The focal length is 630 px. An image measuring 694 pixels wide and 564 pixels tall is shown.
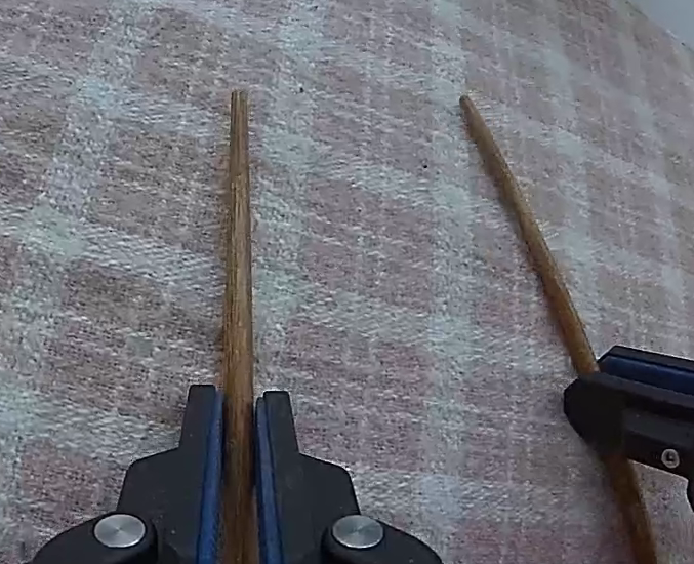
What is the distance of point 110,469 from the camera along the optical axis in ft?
0.372

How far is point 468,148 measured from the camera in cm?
18.4

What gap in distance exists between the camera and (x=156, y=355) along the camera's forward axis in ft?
0.411

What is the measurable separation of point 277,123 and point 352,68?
3.4cm

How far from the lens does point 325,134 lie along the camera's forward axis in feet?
0.535

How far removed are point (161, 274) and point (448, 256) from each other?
75 mm

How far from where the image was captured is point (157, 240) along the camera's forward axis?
5.27 inches

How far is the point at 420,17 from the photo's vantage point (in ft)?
0.649

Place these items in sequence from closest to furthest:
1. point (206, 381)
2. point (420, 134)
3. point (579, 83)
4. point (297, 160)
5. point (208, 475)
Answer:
point (208, 475), point (206, 381), point (297, 160), point (420, 134), point (579, 83)

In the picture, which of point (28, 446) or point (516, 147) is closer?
point (28, 446)

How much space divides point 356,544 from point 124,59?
0.417 ft

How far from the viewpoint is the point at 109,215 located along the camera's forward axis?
0.131 m

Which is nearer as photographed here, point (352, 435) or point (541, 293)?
point (352, 435)

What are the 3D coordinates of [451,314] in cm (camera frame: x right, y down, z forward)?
(2.7, 0.8, 16.0)

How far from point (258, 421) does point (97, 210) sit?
60 mm

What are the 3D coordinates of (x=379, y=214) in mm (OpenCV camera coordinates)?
(9, -17, 162)

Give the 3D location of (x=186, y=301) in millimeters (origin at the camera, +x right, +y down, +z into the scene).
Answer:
(-34, 4, 132)

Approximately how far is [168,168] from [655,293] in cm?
16.2

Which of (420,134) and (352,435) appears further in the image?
(420,134)

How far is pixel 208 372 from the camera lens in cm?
12.9

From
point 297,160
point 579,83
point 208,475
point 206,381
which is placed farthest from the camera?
point 579,83

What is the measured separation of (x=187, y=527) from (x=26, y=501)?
0.047m

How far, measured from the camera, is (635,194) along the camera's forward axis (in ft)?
0.700
